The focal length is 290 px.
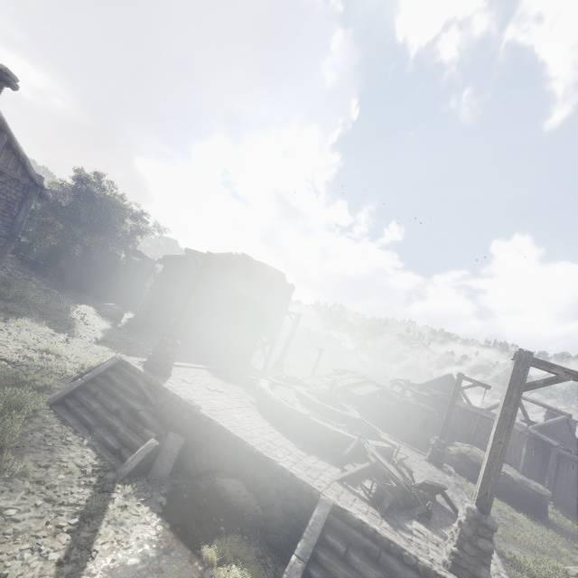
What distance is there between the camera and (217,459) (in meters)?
7.58

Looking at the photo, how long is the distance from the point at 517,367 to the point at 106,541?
8945 millimetres

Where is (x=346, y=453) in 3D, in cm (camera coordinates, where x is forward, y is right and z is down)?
(900, 179, 513)

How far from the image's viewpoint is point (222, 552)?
18.8ft

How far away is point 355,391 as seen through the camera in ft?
92.5

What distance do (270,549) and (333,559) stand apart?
66.6 inches

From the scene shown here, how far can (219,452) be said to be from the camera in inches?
302

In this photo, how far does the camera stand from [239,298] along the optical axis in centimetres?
2561

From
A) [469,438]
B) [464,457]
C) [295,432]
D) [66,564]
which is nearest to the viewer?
[66,564]

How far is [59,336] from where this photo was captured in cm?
1473

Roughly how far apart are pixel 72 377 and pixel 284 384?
8958 mm

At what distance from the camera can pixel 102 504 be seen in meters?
5.73

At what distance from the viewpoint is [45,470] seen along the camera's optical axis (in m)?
6.06

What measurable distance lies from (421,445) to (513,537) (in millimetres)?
13956

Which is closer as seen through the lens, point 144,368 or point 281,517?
point 281,517

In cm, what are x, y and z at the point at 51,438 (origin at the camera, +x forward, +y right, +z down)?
(712, -584, 368)

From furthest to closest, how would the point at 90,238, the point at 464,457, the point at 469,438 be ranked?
the point at 469,438 → the point at 90,238 → the point at 464,457

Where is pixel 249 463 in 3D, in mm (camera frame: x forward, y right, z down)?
(7266, -988, 4393)

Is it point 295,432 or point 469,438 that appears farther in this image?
point 469,438

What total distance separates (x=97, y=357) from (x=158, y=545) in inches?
390

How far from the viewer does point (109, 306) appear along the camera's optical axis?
23.6m

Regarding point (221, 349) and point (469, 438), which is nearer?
point (221, 349)

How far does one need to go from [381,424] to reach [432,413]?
5.13m
